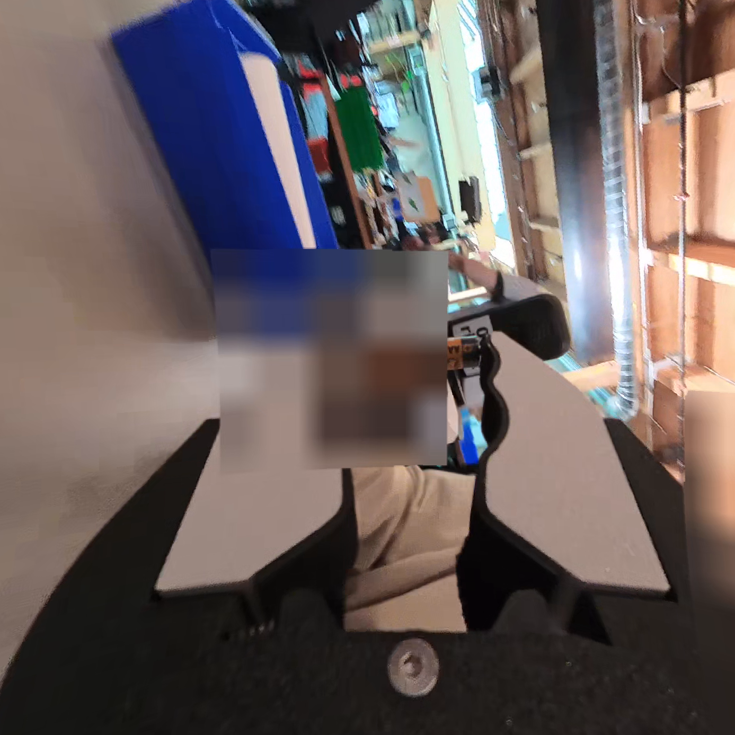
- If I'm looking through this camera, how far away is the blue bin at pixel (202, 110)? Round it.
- around 40 cm
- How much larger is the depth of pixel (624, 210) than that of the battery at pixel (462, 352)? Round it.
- around 326 cm
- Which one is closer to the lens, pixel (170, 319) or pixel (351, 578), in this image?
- pixel (170, 319)
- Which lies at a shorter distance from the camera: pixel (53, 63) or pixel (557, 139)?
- pixel (53, 63)
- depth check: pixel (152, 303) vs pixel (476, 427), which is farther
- pixel (476, 427)
